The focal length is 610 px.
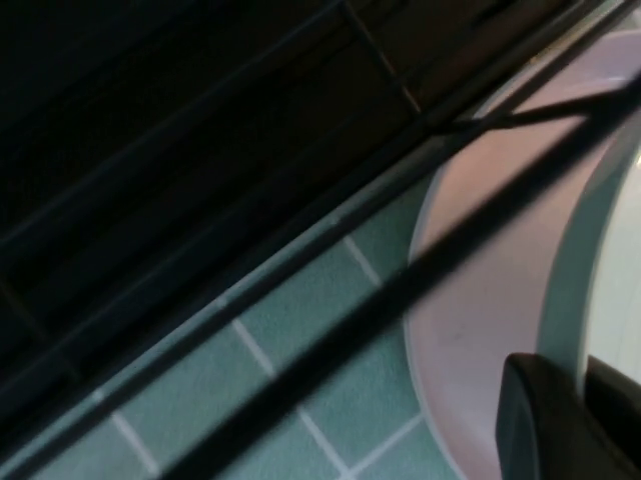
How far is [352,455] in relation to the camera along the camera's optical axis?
0.788 feet

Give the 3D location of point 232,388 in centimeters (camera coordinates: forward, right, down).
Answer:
(22.7, -3.3, 5.3)

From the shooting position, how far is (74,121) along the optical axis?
20.9 centimetres

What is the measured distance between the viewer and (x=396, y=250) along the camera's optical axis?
23.9 cm

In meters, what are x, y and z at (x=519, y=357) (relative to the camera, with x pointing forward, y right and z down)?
(0.113, 0.036, 0.021)

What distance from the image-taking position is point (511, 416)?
4.31 inches

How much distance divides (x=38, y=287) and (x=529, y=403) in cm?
16.9

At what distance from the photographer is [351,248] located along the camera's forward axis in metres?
0.236

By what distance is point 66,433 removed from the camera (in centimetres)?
21.3

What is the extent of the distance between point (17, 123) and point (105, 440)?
0.113m

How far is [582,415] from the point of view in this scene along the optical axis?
0.297 ft

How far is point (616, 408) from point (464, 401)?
147 millimetres

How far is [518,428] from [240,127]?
0.499ft

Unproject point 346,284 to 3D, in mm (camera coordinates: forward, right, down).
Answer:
(235, 9, 15)

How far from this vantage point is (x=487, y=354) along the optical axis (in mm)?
241

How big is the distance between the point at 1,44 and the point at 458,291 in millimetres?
184

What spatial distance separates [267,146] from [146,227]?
0.052 m

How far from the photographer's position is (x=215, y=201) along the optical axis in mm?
219
